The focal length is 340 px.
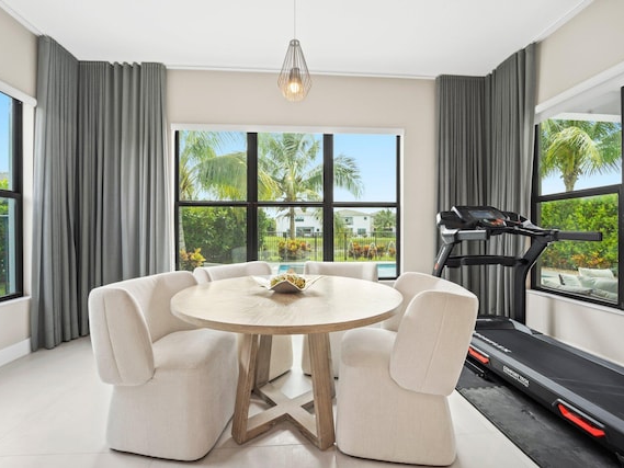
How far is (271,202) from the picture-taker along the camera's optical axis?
12.4ft

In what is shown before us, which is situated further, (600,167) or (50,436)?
(600,167)

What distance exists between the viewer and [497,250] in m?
3.47

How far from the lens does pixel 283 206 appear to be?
3809mm

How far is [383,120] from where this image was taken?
147 inches

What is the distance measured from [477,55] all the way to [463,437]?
3.28 m

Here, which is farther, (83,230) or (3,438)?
(83,230)

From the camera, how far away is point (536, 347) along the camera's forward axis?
2369 millimetres

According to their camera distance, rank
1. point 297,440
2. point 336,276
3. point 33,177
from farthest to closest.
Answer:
point 33,177 → point 336,276 → point 297,440

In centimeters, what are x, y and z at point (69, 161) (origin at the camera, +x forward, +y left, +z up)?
(320, 228, 68)

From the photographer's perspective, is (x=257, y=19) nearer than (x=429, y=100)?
Yes

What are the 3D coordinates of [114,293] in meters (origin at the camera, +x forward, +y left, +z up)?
(1.45, 0.84, -0.25)

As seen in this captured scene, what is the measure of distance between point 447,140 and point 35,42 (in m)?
4.00

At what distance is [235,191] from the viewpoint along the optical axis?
3.75 metres

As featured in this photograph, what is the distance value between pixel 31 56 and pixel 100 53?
547 millimetres

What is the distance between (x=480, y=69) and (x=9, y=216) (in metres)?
4.66

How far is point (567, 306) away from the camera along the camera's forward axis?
8.99 feet

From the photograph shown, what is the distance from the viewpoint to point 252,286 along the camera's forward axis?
2012mm

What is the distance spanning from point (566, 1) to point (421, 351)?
2872mm

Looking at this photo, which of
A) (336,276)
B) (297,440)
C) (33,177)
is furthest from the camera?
(33,177)

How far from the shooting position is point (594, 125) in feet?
8.88

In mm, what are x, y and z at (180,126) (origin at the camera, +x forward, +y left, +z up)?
(3548, 1370, 1119)

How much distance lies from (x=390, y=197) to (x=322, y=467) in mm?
2970
